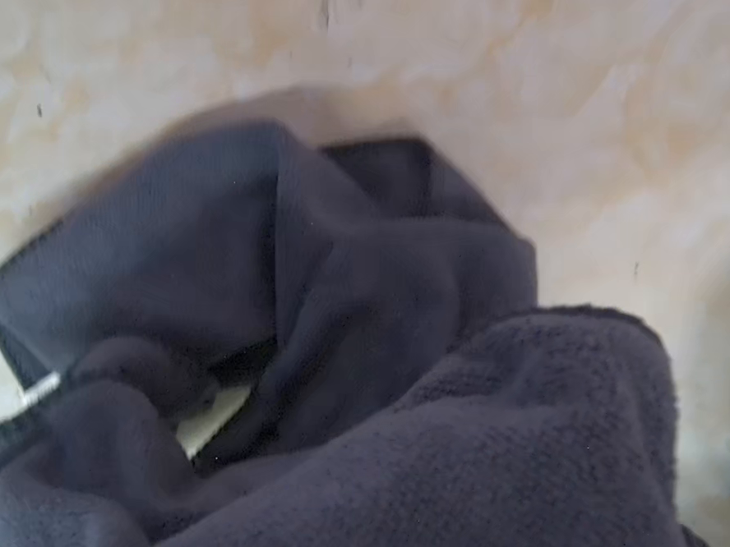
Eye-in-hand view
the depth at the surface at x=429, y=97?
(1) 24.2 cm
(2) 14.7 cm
1
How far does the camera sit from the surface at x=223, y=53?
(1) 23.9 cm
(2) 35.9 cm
1
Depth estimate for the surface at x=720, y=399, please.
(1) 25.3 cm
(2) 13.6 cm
1
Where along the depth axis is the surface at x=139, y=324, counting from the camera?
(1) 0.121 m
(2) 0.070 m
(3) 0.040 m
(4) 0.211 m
4
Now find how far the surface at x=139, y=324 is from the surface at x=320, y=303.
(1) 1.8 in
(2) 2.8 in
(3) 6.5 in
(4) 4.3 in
2
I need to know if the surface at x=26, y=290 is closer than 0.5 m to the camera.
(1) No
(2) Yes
2
